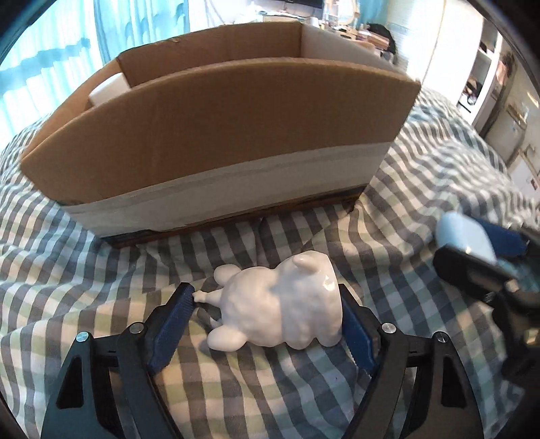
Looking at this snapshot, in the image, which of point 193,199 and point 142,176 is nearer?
point 142,176

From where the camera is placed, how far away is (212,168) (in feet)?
0.293

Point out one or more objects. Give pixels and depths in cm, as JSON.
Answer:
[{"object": "box", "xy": [216, 135], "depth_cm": 7.5}, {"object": "white ceramic animal figurine", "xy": [280, 301], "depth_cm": 9.4}]

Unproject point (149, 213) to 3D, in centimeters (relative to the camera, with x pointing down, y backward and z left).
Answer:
(-1.0, -10.6, 6.4)

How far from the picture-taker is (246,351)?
105mm

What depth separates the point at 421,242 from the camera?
0.111 m

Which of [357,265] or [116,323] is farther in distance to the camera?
[357,265]

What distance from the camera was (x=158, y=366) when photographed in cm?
6.1

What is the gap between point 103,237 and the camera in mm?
121

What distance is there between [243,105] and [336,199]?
0.345ft

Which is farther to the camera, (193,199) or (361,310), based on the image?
(193,199)

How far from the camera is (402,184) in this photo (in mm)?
145

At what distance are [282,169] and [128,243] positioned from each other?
120mm

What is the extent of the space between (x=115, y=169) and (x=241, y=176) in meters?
0.061

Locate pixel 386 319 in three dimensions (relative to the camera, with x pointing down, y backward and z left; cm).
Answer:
(5.7, -10.9, -8.1)

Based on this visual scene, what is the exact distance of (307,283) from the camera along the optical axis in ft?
0.298

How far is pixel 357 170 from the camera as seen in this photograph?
12.0cm

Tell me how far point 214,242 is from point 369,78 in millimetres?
136
